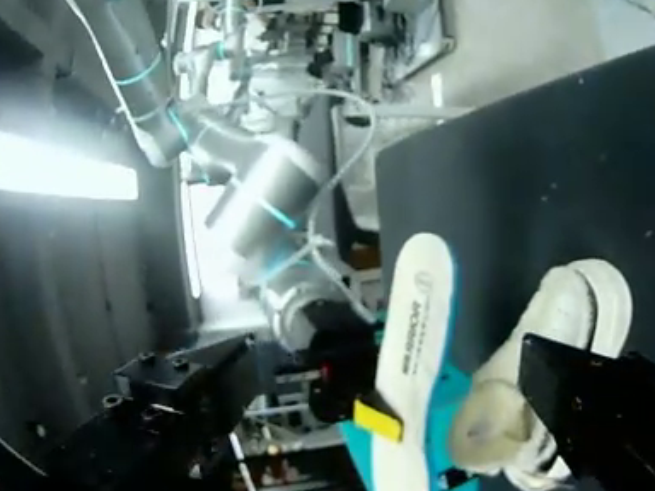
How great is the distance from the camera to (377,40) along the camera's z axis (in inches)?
82.15

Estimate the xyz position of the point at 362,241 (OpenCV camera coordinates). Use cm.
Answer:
(14.0, -1.7, 144.6)

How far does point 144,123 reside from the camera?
588 millimetres

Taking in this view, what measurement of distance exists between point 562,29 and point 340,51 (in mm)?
2334

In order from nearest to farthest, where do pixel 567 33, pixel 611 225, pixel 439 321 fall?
pixel 439 321, pixel 611 225, pixel 567 33

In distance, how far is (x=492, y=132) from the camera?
365 millimetres

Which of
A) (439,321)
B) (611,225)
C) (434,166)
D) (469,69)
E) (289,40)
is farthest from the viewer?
(289,40)

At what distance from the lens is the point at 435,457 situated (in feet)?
1.444

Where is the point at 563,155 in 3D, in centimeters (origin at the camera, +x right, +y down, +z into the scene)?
(20.7, -7.7, 26.2)

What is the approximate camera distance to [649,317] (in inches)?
7.33

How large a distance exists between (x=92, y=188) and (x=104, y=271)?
5.842 feet

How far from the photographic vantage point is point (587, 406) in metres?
0.056

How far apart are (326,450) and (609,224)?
4592 mm

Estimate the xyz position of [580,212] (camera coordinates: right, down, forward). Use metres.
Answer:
(0.214, -0.025, 0.252)

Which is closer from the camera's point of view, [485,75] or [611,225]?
[611,225]

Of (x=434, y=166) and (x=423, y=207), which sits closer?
(x=434, y=166)

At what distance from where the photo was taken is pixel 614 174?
20.8 centimetres

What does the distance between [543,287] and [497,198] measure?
153 mm

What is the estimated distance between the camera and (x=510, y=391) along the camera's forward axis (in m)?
0.281

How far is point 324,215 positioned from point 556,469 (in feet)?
4.575

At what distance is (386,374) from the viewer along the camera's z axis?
0.247 m

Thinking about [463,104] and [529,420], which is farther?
[463,104]

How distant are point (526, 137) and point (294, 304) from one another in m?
0.298
